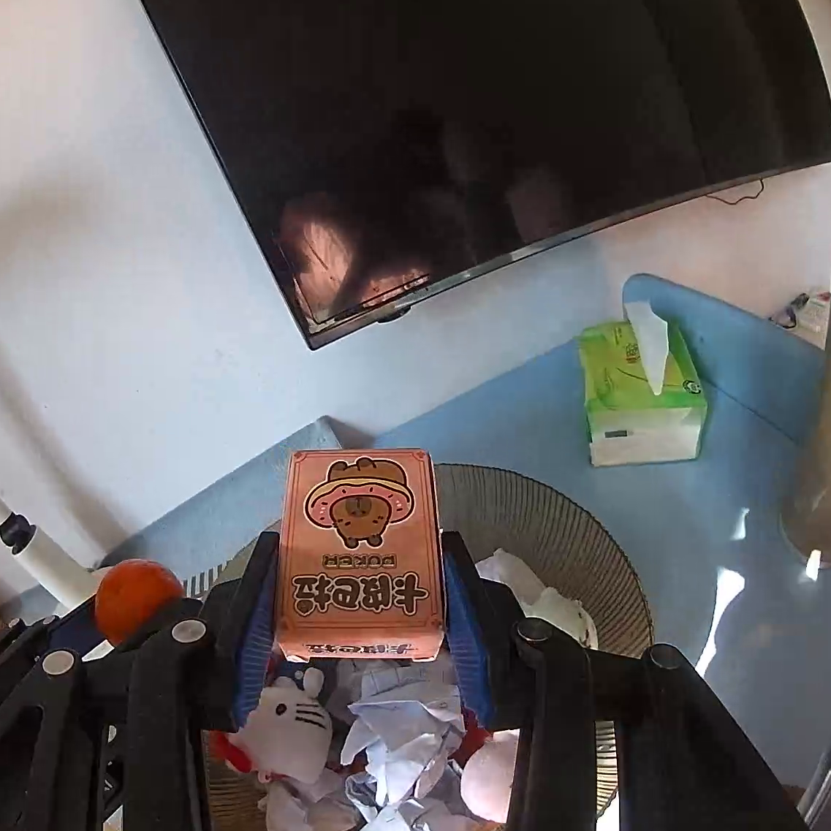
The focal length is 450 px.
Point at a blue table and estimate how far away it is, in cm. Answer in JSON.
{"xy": [715, 569], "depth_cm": 21.4}
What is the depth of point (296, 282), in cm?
27.9
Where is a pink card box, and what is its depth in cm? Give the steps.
Pixel: (359, 555)
Endpoints: (278, 555), (441, 555)
Apparent size = 441 - 278 = 163 px
Physical size ≈ 4.1 cm
Distance from the camera = focal length × physical size / apparent size = 450 × 4.1 / 163 = 11.3 cm
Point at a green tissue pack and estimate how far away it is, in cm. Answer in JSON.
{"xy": [639, 394], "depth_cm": 28.2}
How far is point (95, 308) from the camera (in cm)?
34.1
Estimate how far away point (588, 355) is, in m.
0.353
